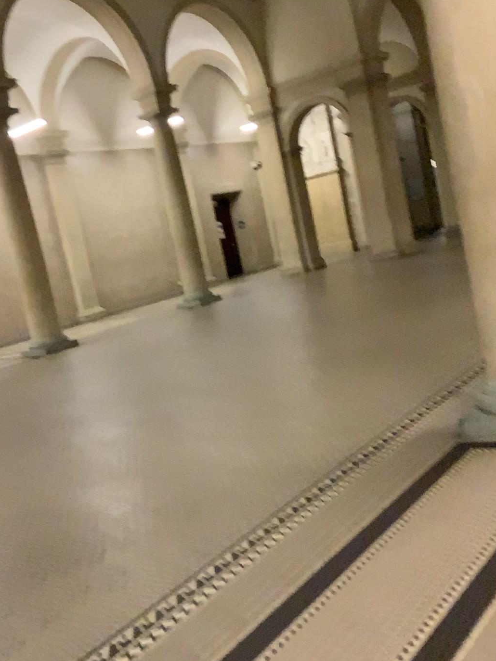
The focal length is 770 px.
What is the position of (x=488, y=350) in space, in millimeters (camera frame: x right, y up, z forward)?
(1295, -110, 4199)

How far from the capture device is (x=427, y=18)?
13.2ft

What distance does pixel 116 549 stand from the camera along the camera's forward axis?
3.71 meters

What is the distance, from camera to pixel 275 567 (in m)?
3.23

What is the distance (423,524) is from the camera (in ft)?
10.7

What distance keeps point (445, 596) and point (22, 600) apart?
5.96ft

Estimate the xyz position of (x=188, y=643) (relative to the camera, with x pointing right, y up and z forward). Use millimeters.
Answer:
(-208, -1096, 2709)

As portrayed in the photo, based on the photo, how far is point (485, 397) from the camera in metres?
4.21

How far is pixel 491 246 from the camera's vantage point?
4050 mm

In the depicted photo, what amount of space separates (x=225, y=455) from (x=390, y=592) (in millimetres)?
2102

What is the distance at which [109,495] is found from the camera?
450cm

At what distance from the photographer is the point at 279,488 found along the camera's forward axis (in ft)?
13.4

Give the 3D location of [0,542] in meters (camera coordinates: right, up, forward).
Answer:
(-1.33, -1.14, 4.11)

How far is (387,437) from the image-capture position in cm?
462
